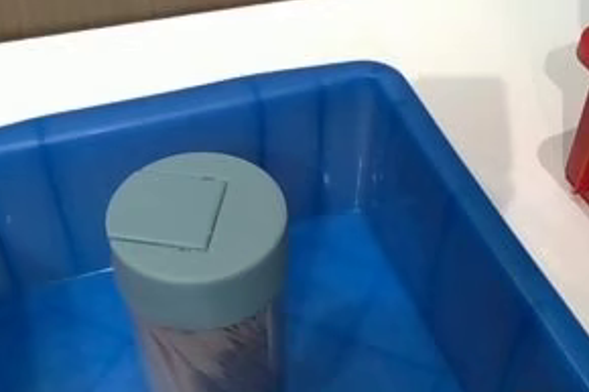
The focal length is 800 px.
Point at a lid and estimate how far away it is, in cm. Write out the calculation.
Pixel: (198, 218)
Opposite edges: (110, 240), (285, 240)
Size in pixels = 285 − 110 = 175 px
Real size ≈ 4.6 cm
Distance from the camera = focal length × real size ÷ size in pixels = 800 × 4.6 ÷ 175 = 21.0 cm
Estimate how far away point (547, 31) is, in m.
0.448
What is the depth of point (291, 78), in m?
0.282
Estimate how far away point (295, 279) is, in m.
0.306
